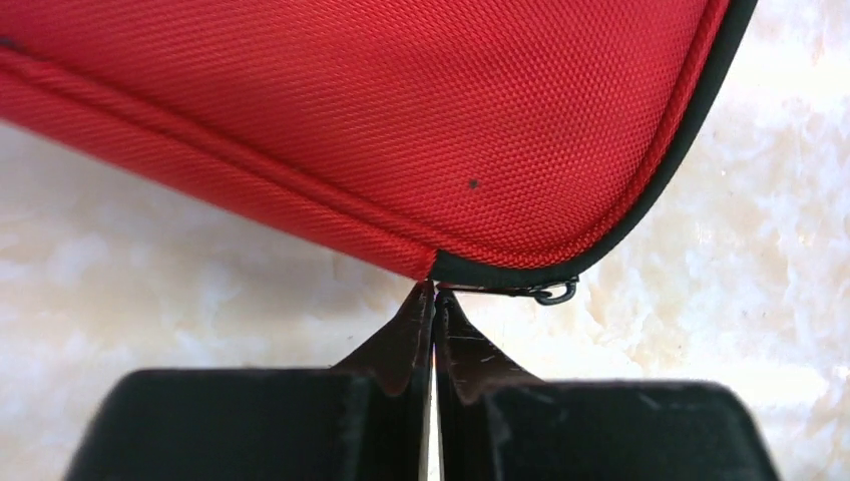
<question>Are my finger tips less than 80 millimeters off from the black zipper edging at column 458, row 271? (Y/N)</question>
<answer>Y</answer>
